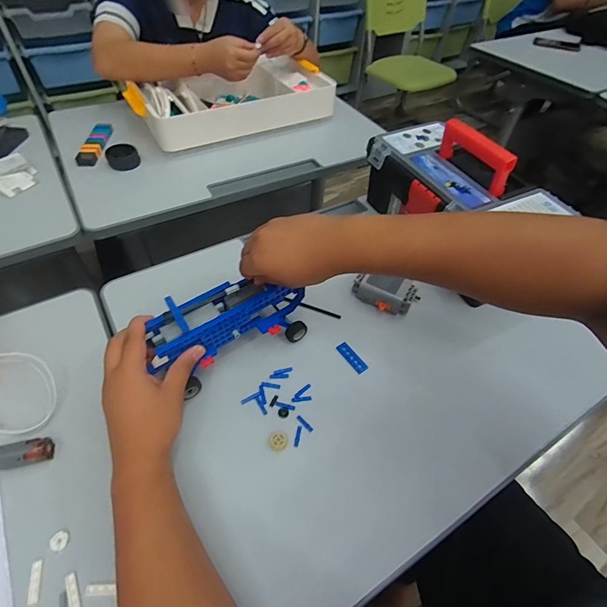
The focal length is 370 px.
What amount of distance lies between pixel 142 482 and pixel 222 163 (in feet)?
2.294

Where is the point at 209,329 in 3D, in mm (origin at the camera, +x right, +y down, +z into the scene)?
(-106, 29, 423)

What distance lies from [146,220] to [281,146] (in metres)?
0.409

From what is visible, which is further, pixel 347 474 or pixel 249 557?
pixel 347 474

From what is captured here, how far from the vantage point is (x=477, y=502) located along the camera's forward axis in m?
0.400

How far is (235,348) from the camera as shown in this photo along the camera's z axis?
1.645 feet

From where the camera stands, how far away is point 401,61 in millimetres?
1846

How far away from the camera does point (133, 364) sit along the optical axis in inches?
14.52

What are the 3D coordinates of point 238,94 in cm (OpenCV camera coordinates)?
(-16.5, -53.5, 96.1)

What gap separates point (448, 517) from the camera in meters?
0.391

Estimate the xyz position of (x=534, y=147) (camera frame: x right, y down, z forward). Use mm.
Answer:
(857, -578, 1390)

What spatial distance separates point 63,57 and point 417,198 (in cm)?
182.2

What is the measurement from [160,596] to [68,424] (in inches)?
8.93

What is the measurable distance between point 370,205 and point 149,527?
23.61 inches

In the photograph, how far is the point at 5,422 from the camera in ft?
1.388

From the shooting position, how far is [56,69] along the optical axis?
1.617 m

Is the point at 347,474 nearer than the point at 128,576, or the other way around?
the point at 128,576

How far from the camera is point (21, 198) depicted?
68.2cm

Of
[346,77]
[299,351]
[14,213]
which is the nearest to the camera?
[299,351]

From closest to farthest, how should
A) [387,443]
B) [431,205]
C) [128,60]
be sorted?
[387,443] < [431,205] < [128,60]

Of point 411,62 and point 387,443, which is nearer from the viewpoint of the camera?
point 387,443

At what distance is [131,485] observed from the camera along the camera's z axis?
12.50 inches

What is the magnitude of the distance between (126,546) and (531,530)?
51.5cm
